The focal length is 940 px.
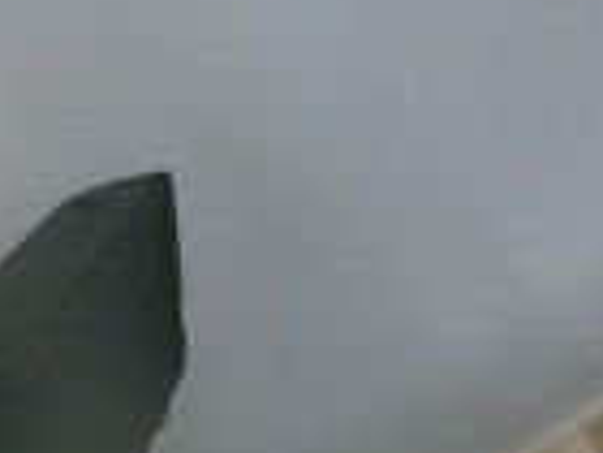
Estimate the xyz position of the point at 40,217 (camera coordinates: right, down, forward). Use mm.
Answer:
(-77, -3, 295)

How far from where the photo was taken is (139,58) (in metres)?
0.287

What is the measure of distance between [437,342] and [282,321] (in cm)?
4.6

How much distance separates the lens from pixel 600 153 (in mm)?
260

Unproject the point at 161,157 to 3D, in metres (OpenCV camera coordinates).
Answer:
(-0.041, -0.021, 0.287)

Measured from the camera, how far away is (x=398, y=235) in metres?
0.273

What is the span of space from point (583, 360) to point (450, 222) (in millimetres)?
55

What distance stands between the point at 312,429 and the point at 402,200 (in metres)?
0.072

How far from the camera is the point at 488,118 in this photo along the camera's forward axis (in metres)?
0.266

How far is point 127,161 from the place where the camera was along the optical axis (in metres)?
0.289

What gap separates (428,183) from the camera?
0.887 feet

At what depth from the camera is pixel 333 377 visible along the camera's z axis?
0.912 ft

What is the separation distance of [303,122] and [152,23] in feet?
0.181

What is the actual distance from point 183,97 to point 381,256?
76 mm

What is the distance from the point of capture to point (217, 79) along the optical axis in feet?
0.927

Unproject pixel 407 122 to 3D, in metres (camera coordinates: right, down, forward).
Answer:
(0.031, -0.030, 0.271)

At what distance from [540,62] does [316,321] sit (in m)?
0.100

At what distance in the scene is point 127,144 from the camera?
28.9 centimetres
